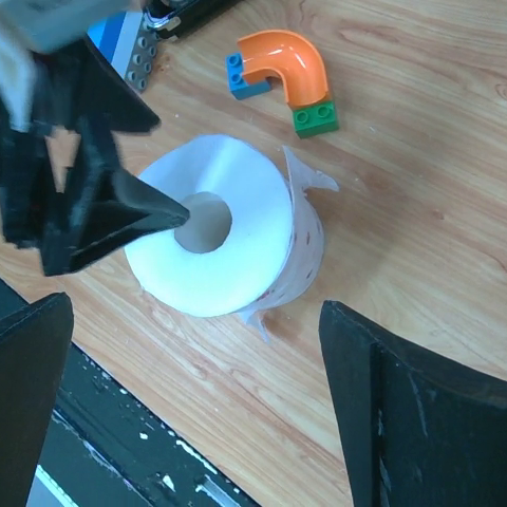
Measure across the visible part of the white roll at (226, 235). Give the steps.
Real size ≈ 10.2 cm
Opposite edges: (208, 316), (247, 144)
Size in the image = √((247 - 208)² + (316 - 144)²) = 176 px
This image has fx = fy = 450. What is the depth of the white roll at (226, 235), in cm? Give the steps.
Distance = focal length · real size / size in the image = 450 · 10.2 / 176 = 26.1 cm
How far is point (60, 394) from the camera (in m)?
0.440
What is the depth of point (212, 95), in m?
0.404
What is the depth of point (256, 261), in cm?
25.5
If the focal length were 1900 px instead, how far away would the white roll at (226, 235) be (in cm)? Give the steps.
Distance = focal length · real size / size in the image = 1900 · 10.2 / 176 = 110.1 cm
